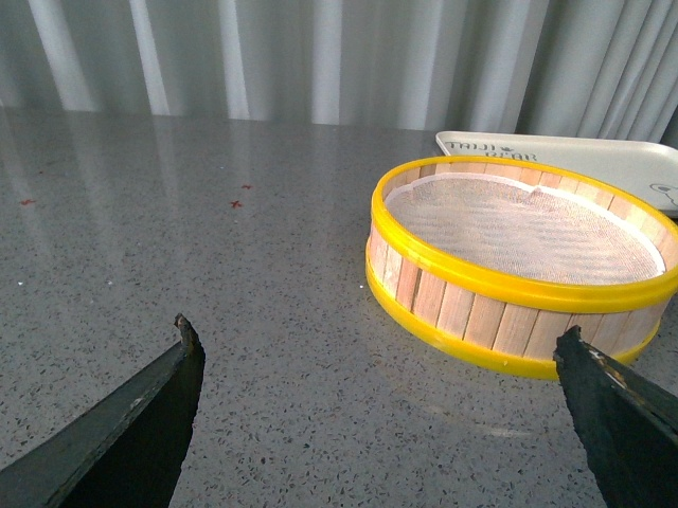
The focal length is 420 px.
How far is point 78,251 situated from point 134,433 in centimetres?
34.6

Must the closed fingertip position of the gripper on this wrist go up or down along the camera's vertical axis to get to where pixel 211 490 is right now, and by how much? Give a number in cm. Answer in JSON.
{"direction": "down", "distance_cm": 8.3}

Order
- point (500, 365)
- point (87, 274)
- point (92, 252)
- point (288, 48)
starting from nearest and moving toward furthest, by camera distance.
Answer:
point (500, 365) → point (87, 274) → point (92, 252) → point (288, 48)

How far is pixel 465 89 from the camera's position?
71.5 centimetres

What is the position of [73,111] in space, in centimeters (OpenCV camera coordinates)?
(-47.6, -26.8, 75.3)

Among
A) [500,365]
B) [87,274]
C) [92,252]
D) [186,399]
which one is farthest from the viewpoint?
[92,252]

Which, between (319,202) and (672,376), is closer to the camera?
(672,376)

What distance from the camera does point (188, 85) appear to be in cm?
71.5

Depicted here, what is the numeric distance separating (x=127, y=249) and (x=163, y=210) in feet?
0.258

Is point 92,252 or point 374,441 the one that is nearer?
point 374,441

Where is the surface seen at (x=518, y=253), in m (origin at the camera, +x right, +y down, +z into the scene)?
(0.140, -0.005, 0.329)

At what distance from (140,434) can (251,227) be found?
1.134 ft

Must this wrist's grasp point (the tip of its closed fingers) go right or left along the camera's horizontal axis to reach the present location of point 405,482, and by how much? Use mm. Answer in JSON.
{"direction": "right", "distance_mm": 23}

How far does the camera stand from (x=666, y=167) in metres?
0.637

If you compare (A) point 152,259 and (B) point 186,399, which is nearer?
(B) point 186,399

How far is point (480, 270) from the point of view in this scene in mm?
238

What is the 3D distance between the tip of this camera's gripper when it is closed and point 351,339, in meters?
0.181

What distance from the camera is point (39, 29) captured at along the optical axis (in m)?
0.666

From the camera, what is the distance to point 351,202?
0.467 metres

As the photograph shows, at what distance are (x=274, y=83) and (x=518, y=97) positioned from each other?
1.337 ft

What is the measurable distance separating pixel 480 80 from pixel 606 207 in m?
0.425

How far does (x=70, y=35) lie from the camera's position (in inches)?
26.43

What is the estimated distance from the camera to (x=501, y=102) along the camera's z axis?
0.691m

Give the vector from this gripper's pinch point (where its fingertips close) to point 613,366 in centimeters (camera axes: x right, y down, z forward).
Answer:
(4.7, 0.0, -1.7)

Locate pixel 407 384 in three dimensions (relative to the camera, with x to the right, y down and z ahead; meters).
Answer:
(0.041, 0.073, 0.250)

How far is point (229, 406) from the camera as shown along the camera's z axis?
0.230 m

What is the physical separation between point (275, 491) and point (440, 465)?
80 millimetres
